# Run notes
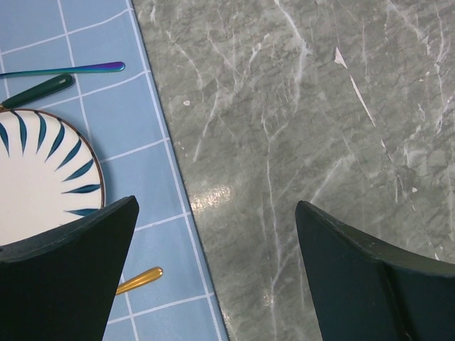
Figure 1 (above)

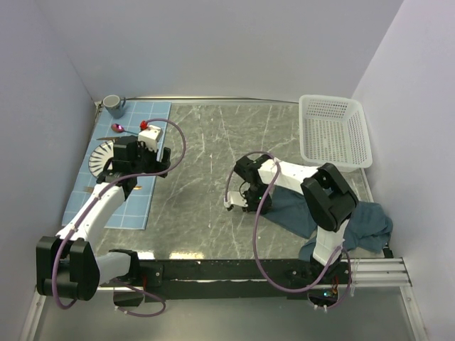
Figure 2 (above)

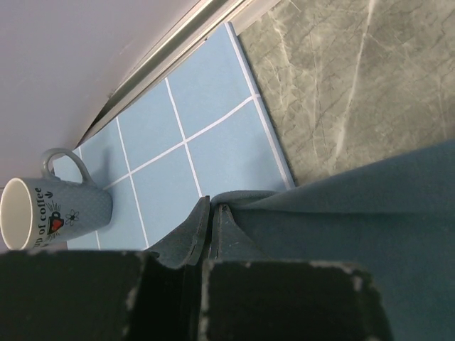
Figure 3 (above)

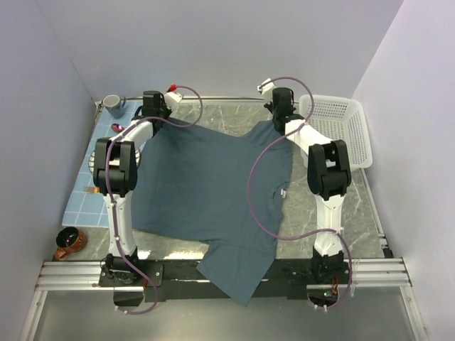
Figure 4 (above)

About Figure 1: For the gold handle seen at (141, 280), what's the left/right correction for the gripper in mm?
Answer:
81 mm to the left.
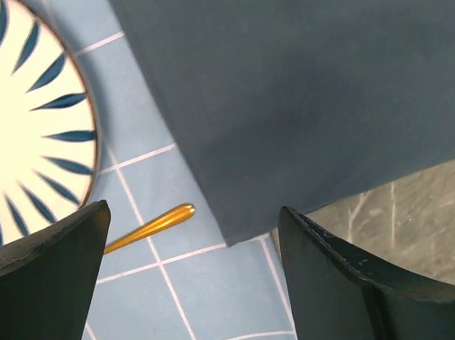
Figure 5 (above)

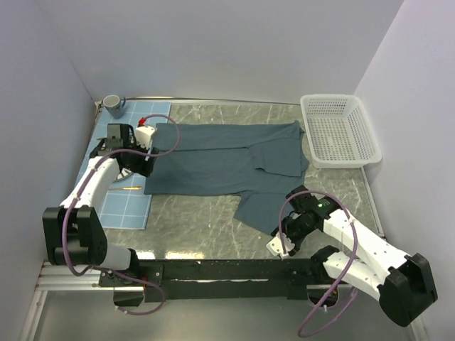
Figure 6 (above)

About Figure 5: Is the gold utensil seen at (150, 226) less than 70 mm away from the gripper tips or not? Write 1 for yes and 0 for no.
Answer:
0
